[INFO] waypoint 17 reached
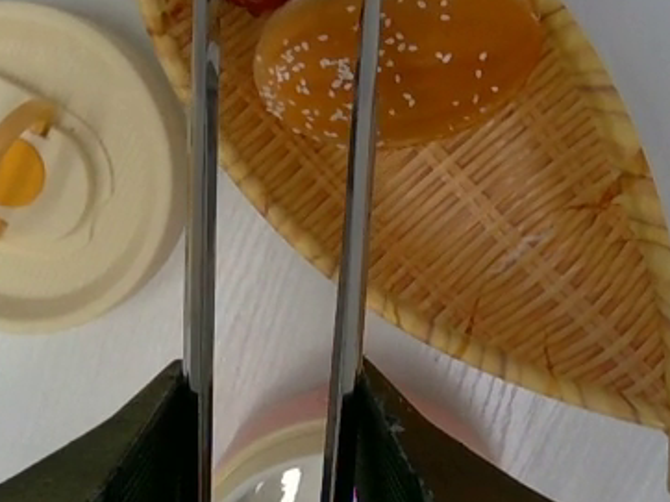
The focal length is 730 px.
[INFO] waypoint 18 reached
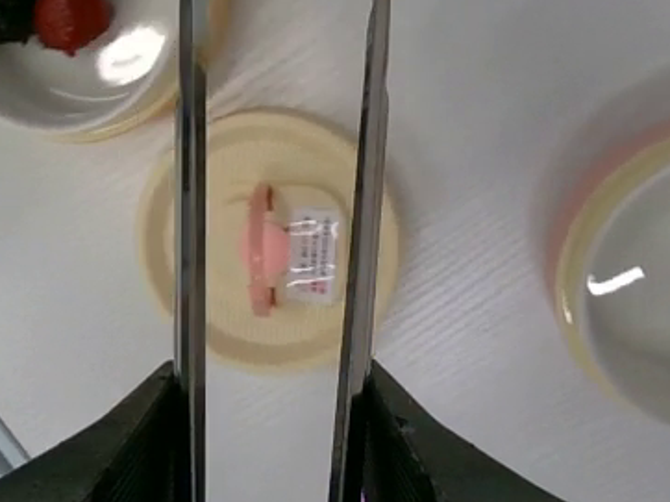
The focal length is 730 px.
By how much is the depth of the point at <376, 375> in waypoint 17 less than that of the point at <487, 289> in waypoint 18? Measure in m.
0.187
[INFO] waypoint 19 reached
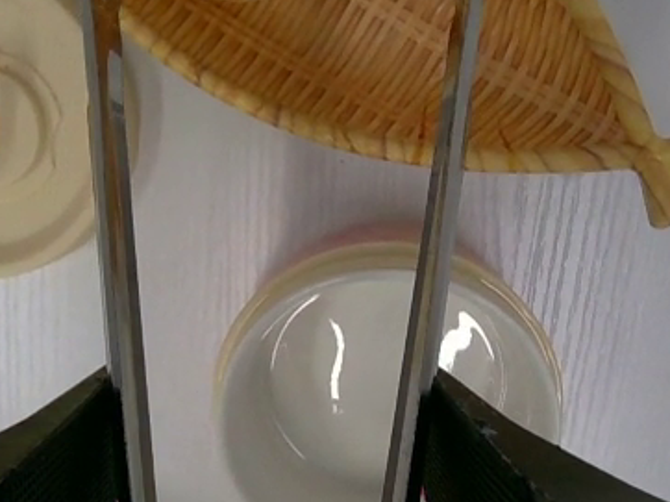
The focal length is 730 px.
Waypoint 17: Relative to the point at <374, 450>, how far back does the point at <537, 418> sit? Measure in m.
0.160
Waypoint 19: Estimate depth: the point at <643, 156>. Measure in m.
0.215
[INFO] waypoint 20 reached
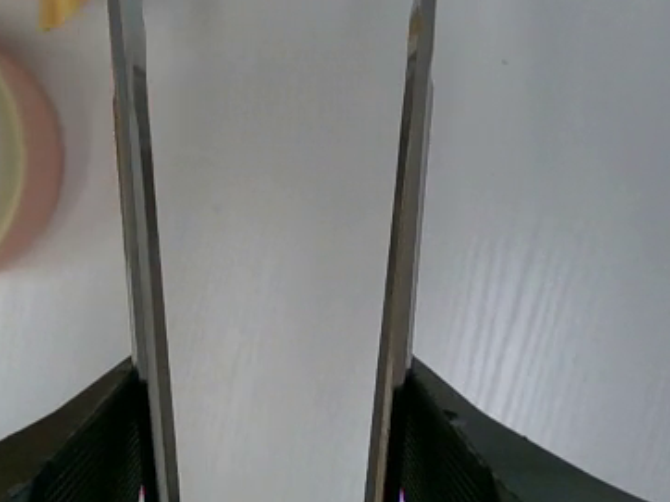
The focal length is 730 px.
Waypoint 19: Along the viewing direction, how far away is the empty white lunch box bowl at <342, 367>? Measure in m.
0.277
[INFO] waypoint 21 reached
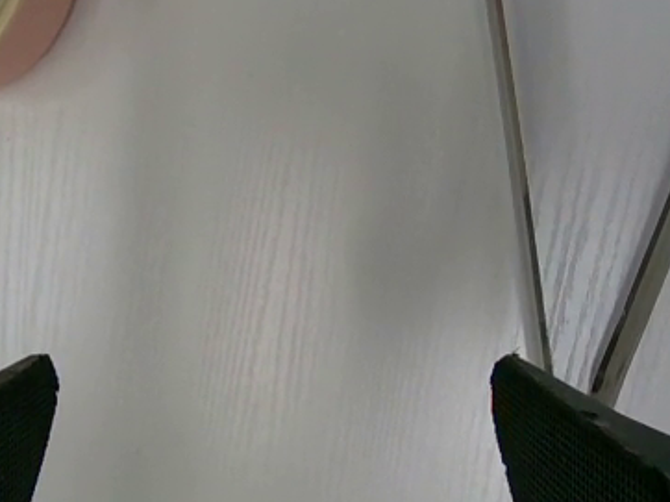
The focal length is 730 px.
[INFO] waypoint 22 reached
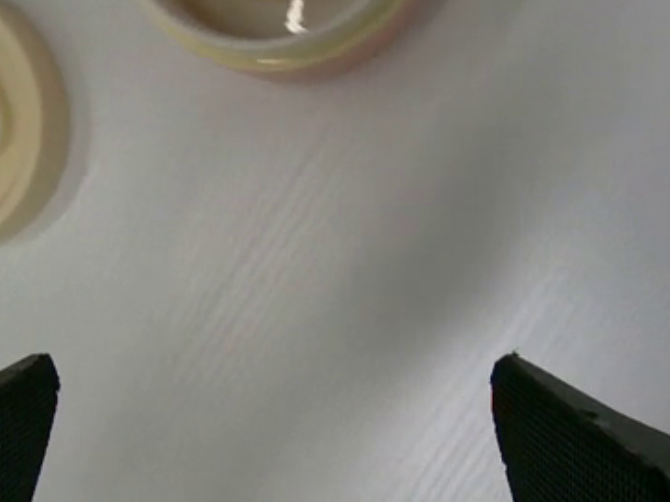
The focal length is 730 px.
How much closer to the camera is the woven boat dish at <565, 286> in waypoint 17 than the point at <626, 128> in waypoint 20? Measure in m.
0.061
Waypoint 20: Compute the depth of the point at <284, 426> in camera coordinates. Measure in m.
0.327
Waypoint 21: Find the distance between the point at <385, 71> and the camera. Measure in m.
0.276
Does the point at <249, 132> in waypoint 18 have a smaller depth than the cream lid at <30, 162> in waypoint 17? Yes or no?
No.
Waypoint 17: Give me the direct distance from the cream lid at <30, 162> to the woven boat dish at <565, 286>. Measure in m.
0.184
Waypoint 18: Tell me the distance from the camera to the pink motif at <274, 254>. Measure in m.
0.304
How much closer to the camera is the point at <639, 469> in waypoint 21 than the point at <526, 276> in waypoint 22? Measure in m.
0.194
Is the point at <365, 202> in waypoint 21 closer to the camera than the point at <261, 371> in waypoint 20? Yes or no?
Yes.
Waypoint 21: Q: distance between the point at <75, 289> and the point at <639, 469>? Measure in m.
0.262
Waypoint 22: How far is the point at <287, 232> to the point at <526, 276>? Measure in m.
0.096
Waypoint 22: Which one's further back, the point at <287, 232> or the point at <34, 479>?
point at <287, 232>
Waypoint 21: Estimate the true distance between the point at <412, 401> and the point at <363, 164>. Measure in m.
0.094
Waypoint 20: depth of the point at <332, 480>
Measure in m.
0.326
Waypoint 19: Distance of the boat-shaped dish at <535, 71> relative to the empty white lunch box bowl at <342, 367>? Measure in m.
0.125
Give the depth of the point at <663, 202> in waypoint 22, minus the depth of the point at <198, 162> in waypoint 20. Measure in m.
-0.048
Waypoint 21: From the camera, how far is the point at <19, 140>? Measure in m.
0.304
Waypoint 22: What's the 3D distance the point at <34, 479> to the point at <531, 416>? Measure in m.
0.094
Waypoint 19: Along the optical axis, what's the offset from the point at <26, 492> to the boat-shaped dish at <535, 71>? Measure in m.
0.156
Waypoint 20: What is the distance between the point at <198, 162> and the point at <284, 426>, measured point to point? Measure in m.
0.126
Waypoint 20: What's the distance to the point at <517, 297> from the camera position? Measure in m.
0.312
